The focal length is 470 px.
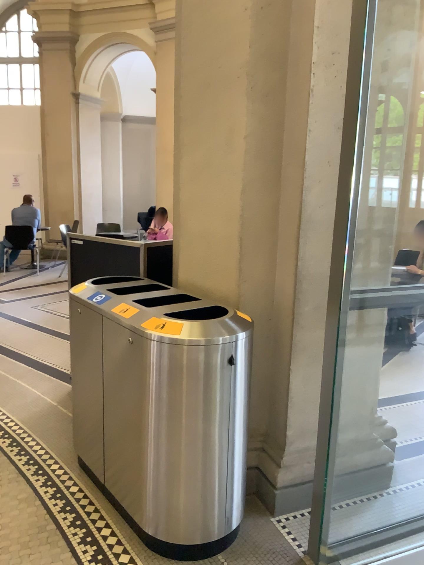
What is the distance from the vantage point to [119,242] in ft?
9.95

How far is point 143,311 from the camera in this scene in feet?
6.74

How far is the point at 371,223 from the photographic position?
7.52 ft

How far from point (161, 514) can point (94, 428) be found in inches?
27.4

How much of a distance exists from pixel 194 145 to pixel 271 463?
5.48 feet

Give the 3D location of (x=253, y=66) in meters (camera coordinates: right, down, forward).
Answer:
(0.18, -0.95, 2.09)

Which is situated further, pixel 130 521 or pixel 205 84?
pixel 205 84

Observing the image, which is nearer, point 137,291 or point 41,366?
point 137,291

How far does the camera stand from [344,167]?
1.66 metres

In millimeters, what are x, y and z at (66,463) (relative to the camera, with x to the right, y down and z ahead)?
(-815, 1016, 2625)

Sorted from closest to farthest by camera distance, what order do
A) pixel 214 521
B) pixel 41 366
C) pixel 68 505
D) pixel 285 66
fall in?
pixel 214 521, pixel 285 66, pixel 68 505, pixel 41 366

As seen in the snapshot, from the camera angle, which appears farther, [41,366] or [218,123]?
[41,366]

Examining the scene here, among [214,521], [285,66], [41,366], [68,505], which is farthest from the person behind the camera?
[41,366]

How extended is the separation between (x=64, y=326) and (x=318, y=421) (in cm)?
361

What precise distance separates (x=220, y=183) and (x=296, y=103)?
1.66 ft

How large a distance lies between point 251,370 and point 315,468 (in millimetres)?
624

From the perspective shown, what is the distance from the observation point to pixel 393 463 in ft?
8.90

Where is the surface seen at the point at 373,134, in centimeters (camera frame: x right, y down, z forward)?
(74, -68, 219)

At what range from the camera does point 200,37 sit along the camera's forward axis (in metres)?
2.33

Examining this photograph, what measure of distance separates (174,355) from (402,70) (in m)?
1.63

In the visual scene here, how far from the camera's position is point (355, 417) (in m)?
2.48

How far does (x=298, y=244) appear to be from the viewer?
2156 millimetres

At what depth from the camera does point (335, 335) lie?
1.78 metres
